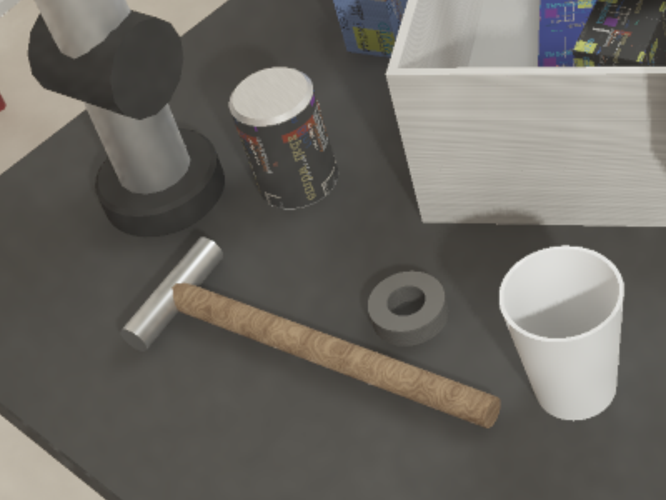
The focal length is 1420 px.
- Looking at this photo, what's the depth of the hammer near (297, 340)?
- It's roughly 114.5 cm from the lens.
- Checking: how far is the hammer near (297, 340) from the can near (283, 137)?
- 18.2 cm or so.
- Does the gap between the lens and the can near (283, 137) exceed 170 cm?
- no
